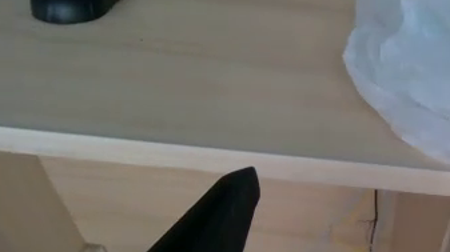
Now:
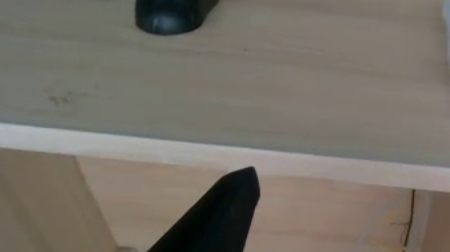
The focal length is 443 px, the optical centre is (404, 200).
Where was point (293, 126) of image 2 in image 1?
[162, 116]
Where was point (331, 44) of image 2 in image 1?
[236, 35]
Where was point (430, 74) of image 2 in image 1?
[330, 64]
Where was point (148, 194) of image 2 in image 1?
[111, 190]
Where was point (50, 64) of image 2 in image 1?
out of view
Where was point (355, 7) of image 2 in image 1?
out of view
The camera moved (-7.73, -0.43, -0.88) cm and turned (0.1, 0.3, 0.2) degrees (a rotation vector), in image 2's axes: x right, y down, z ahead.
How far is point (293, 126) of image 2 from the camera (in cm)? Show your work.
In image 1: (162, 116)
Lens distortion: small
Corrected for the turn = (162, 116) rotated by (-0.1, -0.3, -0.2) degrees = (159, 117)
Disparity in x = 159 - 293 = -134 px
Pixels from centre = 159 - 404 = -245 px
Depth = (focal length · move right - pixels from centre · move ahead) / disparity = (443 · (-7.73) - (-245) · (-0.88)) / (-134) = (-3424.39 - 215.6) / (-134) = -3639.99 / (-134) = 27.2 cm
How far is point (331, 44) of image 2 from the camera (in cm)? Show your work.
In image 1: (236, 35)
Lens distortion: small
Corrected for the turn = (236, 35) rotated by (-0.1, -0.3, -0.2) degrees = (233, 36)
Disparity in x = 233 - 331 = -98 px
Pixels from centre = 233 - 404 = -171 px
Depth = (focal length · move right - pixels from centre · move ahead) / disparity = (443 · (-7.73) - (-171) · (-0.88)) / (-98) = (-3424.39 - 150.48) / (-98) = -3574.87 / (-98) = 36.5 cm
